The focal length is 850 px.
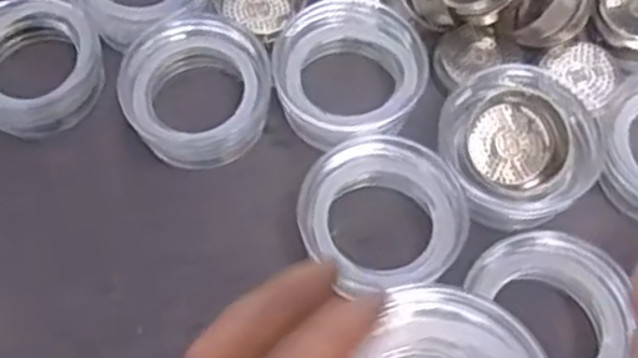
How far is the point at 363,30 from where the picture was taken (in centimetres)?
40.0

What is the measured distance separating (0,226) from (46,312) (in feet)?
0.160

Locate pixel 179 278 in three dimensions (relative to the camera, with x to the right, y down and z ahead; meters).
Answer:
(-0.062, 0.044, 0.372)

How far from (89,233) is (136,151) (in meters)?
0.045

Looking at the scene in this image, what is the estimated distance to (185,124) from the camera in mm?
396

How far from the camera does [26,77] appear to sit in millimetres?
411

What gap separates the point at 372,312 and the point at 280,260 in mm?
158

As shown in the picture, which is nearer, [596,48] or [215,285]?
[215,285]

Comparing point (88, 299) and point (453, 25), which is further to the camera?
point (453, 25)

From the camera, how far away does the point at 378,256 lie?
1.256 feet

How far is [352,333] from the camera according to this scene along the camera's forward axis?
0.217 m

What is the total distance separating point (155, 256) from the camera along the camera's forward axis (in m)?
0.375

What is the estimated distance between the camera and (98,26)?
0.400m

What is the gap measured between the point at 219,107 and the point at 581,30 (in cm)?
17.8

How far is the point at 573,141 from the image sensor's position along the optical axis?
1.237 ft

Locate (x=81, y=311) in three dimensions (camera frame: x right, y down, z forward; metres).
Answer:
(-0.103, 0.057, 0.363)

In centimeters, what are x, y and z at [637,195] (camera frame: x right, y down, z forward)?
(13.7, 0.7, 37.6)

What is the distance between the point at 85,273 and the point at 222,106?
0.102 metres

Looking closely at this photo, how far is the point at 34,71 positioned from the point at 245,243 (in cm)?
13.9

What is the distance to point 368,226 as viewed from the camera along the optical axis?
387mm

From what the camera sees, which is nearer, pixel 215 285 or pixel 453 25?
pixel 215 285
